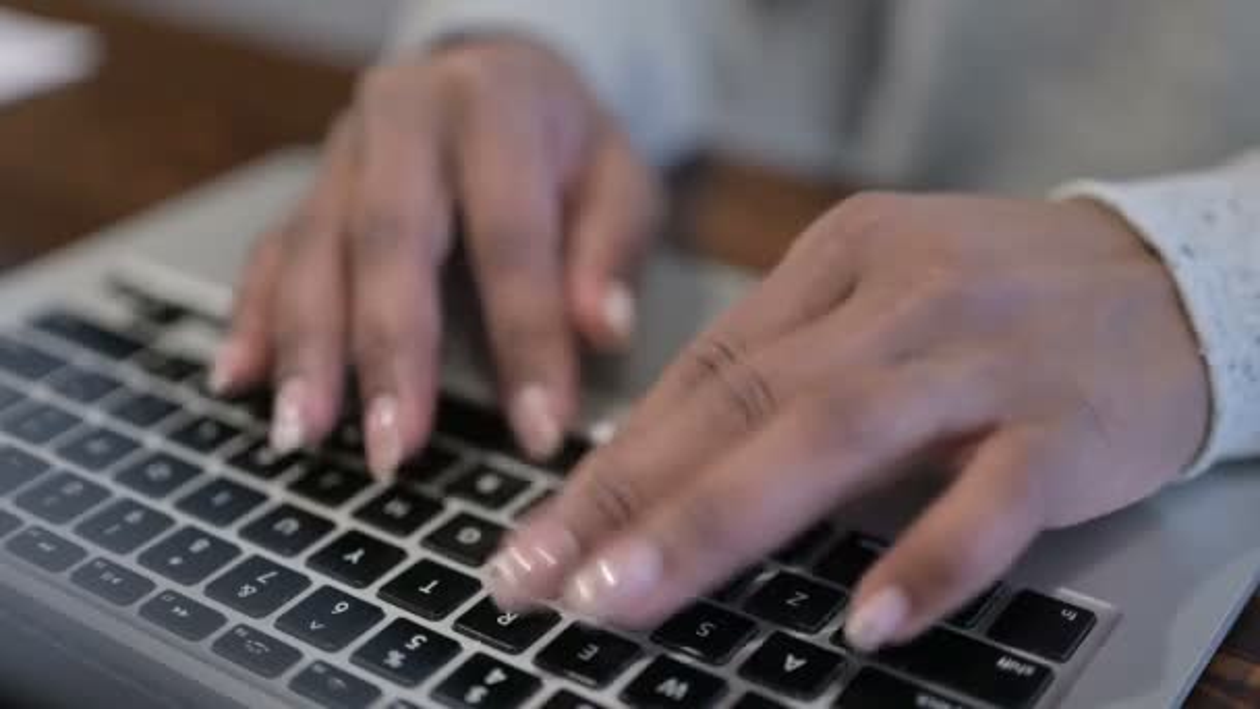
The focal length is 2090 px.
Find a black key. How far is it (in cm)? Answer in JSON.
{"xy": [88, 334], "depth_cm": 64.5}
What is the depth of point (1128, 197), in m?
0.572
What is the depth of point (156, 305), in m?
0.664
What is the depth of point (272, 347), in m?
0.629
